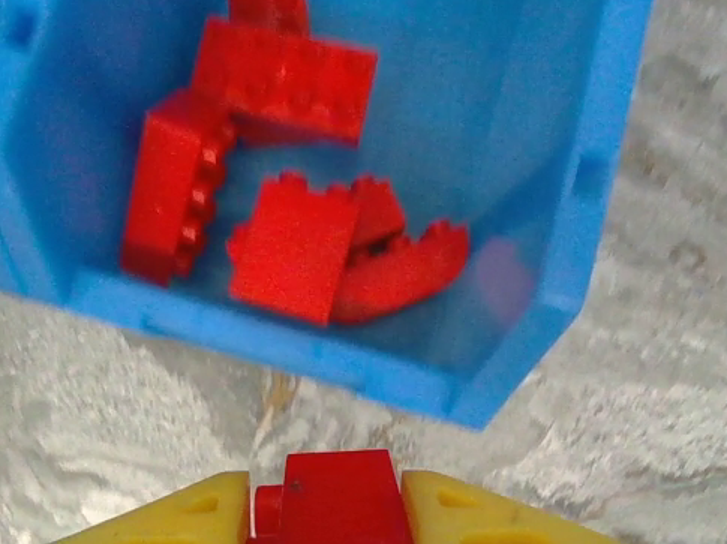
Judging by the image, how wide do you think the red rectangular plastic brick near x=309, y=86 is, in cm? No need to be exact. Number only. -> 3
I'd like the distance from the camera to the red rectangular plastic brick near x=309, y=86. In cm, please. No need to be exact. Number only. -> 21
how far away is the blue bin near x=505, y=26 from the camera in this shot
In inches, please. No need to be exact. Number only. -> 10
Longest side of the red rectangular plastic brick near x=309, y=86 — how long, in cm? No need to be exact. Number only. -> 6
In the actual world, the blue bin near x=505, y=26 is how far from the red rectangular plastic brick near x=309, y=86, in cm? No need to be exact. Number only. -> 10
